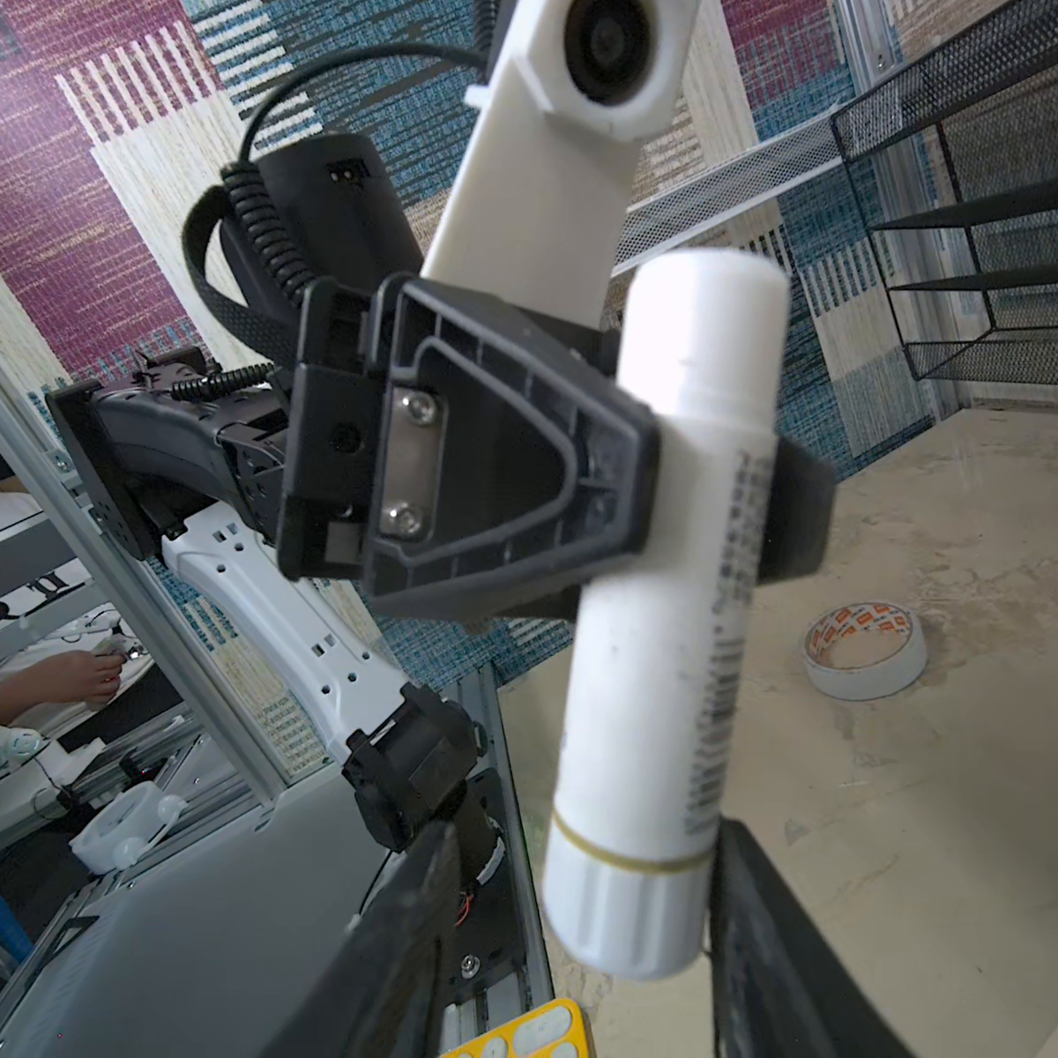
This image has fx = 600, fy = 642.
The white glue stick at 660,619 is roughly 2cm across.
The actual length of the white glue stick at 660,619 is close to 9cm.
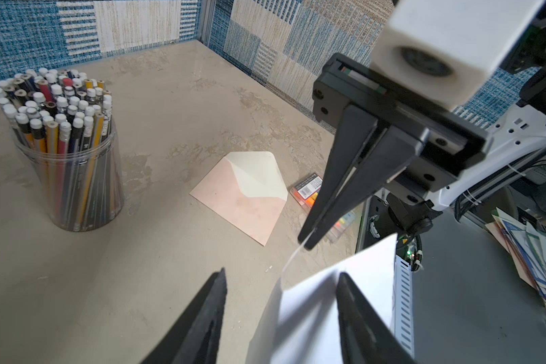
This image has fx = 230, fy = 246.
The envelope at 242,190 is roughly 16cm across.
